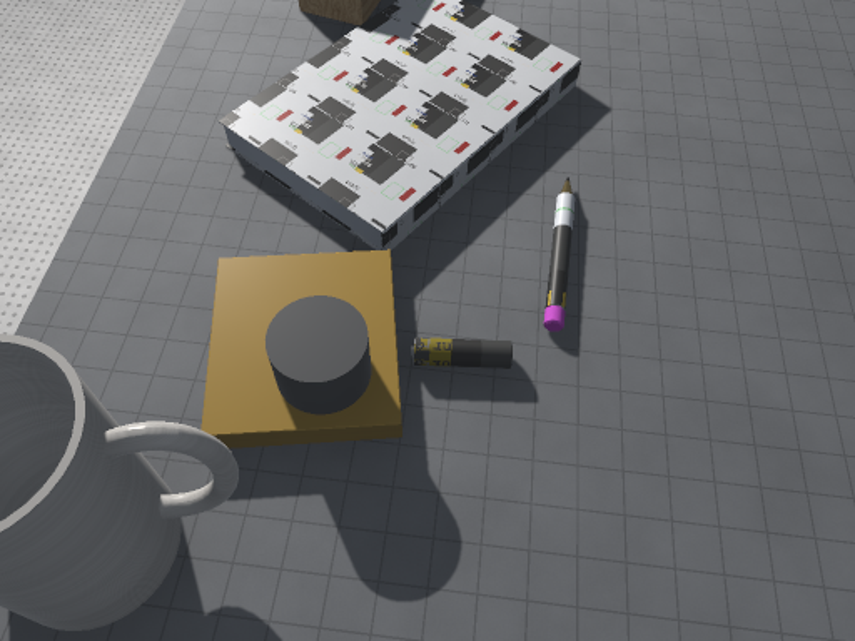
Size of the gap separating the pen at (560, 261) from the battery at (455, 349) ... 1 inch
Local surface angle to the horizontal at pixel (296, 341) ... 0 degrees
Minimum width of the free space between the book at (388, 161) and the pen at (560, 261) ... 2 inches
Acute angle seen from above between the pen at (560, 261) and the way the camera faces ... 8 degrees
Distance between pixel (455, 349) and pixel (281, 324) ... 3 inches
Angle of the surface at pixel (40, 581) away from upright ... 0 degrees
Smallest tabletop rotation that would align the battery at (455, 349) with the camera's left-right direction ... 2 degrees
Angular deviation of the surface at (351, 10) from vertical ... 0 degrees
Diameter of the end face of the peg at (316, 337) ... 2 inches
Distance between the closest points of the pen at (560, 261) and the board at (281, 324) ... 3 inches
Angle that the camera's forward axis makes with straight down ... 33 degrees
